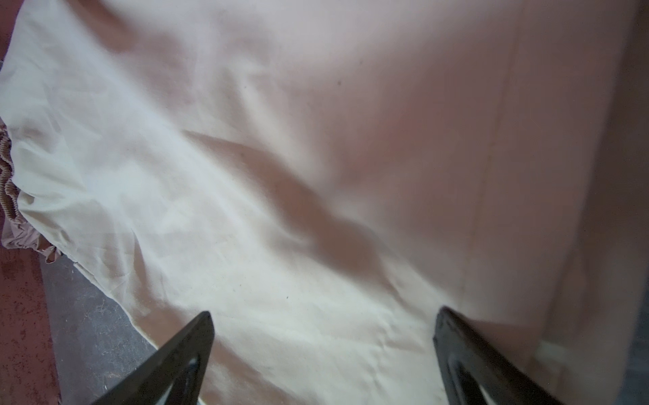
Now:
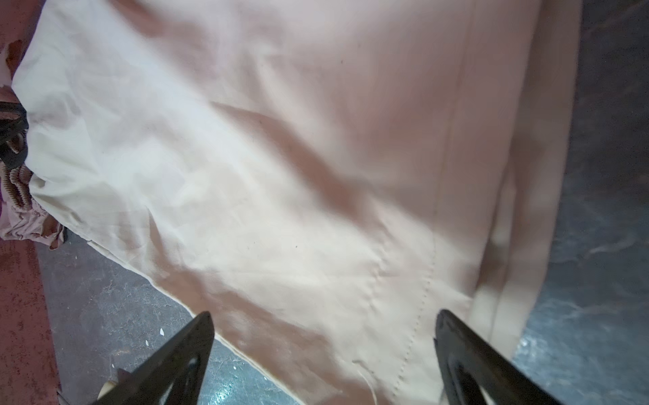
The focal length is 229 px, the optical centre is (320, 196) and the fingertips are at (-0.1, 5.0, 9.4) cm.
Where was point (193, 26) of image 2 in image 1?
[170, 38]
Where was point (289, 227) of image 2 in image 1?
[279, 273]
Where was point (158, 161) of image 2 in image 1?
[140, 184]
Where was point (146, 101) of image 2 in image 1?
[126, 119]
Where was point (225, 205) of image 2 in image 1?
[210, 239]
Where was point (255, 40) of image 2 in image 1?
[236, 56]
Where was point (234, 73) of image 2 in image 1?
[212, 96]
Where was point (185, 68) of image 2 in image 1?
[155, 89]
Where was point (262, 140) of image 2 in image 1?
[244, 177]
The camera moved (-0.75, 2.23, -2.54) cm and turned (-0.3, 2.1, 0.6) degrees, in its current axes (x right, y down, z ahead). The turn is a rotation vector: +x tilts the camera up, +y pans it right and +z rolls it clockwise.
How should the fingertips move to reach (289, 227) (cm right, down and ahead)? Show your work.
In image 1: (279, 273)
Lens distortion: small
With the camera's turn undone = (279, 273) rotated by (0.3, -2.1, -0.6) degrees = (271, 273)
Disparity in y = 273 − 227 = 46 px
Pixels from centre = 273 − 196 = 77 px
Depth = (focal length × move down − pixels from centre × move ahead) ÷ disparity = (229 × 2.23 − 77 × (-2.54)) ÷ 46 = (510.67 − (-195.58)) ÷ 46 = 706.25 ÷ 46 = 15.4 cm
Right of the camera ≈ -2.1 cm
Down from the camera ≈ 1.9 cm
Offset = (right, down, depth) − fingertips = (-2.1, 1.9, 15.4) − (-0.1, 5.0, 9.4) = (-2.0, -3.1, 6.0) cm
Is that point where the fingertips would close? no
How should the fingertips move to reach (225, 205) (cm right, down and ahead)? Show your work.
In image 1: (210, 239)
Lens distortion: small
With the camera's turn undone = (210, 239) rotated by (0.3, -2.1, -0.6) degrees = (200, 240)
Disparity in y = 240 − 205 = 35 px
Pixels from centre = 240 − 196 = 44 px
Depth = (focal length × move down − pixels from centre × move ahead) ÷ disparity = (229 × 2.23 − 44 × (-2.54)) ÷ 35 = (510.67 − (-111.76)) ÷ 35 = 622.43 ÷ 35 = 17.8 cm
Right of the camera = (x − centre x) × depth ÷ focal length = (225 − 320) × 17.8 ÷ 229 = -7.4 cm
Down from the camera = (y − centre y) × depth ÷ focal length = (205 − 196) × 17.8 ÷ 229 = 0.7 cm
Offset = (right, down, depth) − fingertips = (-7.4, 0.7, 17.8) − (-0.1, 5.0, 9.4) = (-7.3, -4.3, 8.4) cm
Is that point where the fingertips would close? no
